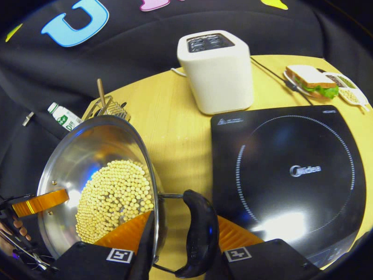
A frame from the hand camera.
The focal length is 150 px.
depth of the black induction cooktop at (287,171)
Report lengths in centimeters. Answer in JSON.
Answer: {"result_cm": 16.6}
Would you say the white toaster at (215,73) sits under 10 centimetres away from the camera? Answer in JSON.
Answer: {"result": false}
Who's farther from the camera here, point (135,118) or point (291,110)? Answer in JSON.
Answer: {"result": "point (135,118)"}
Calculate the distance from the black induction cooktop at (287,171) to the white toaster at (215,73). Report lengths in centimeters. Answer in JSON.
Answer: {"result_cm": 20.4}
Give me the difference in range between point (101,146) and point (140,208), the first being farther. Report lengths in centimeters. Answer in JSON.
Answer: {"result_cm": 4.5}
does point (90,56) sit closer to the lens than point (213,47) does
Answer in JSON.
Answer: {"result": false}
